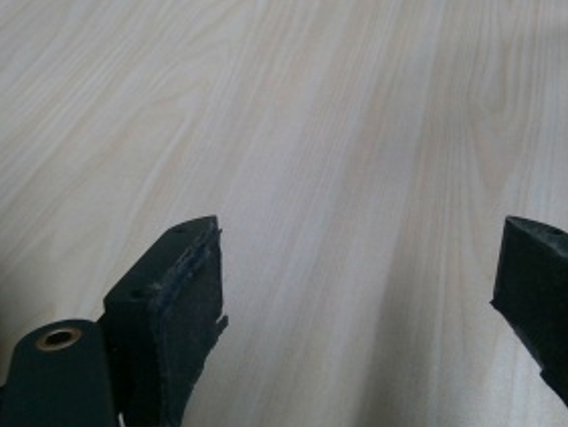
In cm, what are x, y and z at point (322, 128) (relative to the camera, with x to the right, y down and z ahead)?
(2.0, -4.3, 22.5)

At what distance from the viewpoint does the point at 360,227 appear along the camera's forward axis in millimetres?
188

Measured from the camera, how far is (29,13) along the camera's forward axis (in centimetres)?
33.2

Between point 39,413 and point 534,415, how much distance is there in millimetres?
145

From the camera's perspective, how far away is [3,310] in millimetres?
191

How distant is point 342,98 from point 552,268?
0.173 meters

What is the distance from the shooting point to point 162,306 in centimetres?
7.2

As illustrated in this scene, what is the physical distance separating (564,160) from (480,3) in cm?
13.4

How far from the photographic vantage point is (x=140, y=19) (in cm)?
30.8

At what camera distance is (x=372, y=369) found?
6.04 inches

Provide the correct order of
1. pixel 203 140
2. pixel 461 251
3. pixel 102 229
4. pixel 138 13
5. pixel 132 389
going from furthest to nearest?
pixel 138 13, pixel 203 140, pixel 102 229, pixel 461 251, pixel 132 389

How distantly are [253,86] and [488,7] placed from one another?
0.156 m

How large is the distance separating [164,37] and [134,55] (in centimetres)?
2.4

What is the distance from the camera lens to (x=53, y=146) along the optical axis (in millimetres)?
246

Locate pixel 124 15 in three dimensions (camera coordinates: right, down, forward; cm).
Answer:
(-11.0, -13.7, 31.4)

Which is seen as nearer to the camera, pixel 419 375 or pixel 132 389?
pixel 132 389

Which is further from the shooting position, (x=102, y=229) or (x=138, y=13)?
(x=138, y=13)

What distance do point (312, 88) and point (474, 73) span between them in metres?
0.089

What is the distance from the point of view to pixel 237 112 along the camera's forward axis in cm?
24.1

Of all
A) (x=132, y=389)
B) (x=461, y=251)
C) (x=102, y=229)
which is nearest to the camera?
(x=132, y=389)

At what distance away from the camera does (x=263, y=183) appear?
0.210 metres

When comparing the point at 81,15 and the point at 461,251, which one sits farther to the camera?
the point at 81,15

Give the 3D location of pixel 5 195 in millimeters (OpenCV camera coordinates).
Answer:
(-138, -9, 230)
